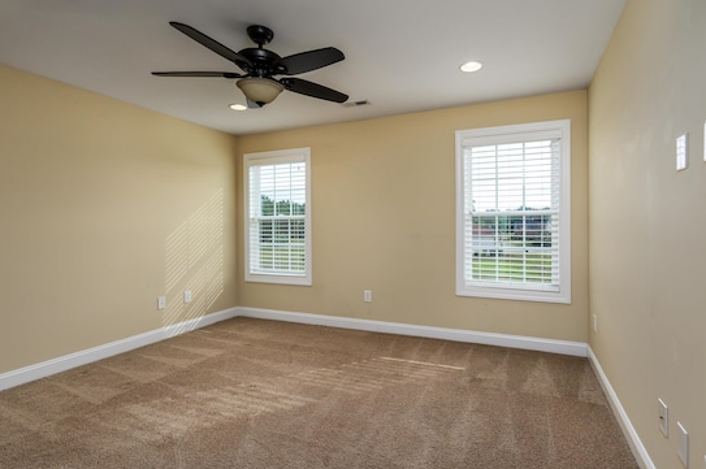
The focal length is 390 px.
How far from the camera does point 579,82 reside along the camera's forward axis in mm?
3527

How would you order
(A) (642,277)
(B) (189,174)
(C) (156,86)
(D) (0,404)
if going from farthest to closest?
(B) (189,174) → (C) (156,86) → (D) (0,404) → (A) (642,277)

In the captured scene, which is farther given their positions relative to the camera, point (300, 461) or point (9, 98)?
point (9, 98)

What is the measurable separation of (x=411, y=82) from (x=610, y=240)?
199cm

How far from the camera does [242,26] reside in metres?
2.45

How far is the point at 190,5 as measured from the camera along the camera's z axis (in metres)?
2.21

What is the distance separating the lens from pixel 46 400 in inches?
107

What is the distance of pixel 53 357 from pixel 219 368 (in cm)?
138

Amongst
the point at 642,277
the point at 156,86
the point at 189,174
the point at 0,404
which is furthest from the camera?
the point at 189,174

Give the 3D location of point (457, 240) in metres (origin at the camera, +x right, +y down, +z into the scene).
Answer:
(1.09, 0.07, 4.16)

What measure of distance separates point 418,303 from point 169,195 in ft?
9.91

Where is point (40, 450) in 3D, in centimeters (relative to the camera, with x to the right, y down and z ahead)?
(-172, 119, 209)

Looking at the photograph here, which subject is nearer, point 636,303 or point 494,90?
point 636,303

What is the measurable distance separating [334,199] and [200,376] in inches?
97.2

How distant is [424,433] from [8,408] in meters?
2.77

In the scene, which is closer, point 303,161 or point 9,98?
point 9,98

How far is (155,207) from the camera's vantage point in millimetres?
4189

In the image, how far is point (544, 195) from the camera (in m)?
3.86

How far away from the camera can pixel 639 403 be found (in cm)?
202

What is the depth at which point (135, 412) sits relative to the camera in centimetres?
255

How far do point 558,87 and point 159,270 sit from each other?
14.4ft

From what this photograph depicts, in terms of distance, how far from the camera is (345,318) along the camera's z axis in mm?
4729

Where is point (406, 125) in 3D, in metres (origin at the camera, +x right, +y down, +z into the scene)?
(0.59, -1.21, 4.38)
